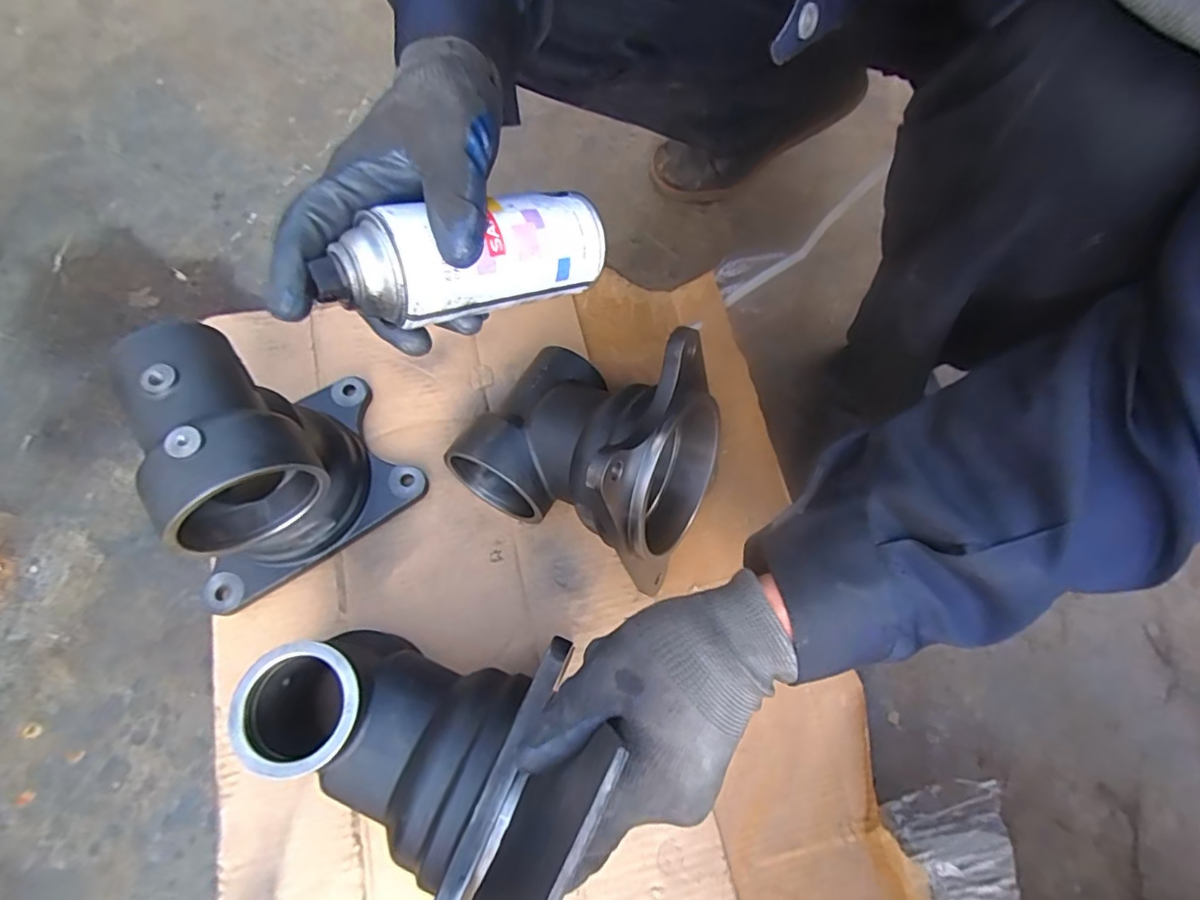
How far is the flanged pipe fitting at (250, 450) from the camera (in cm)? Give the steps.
Opposite edges: (162, 321), (317, 565)
Physical span ≈ 23.2 cm
Span in pixels = √((317 - 162)² + (565 - 321)²) = 289 px
Focal length ≈ 570 px
Distance = focal length × physical span / span in pixels = 570 × 23.2 / 289 = 45.8 cm
